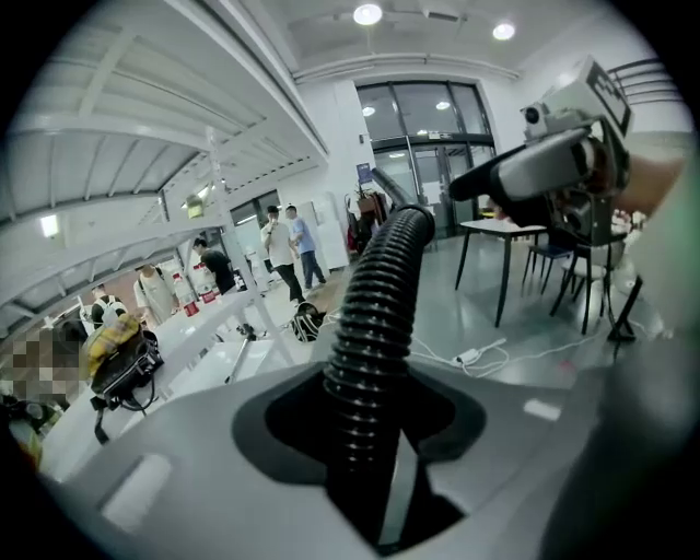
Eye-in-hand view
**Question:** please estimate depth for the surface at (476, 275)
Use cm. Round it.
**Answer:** Estimated at 187 cm.

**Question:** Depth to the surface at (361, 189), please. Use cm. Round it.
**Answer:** The depth is 341 cm.

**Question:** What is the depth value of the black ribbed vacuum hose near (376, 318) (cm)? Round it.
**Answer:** I'd estimate 8 cm.

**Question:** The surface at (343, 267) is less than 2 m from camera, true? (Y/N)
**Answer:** N.

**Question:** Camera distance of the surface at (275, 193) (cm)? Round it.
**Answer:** 411 cm or so.

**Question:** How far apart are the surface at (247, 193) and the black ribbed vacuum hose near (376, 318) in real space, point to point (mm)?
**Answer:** roughly 5297 mm

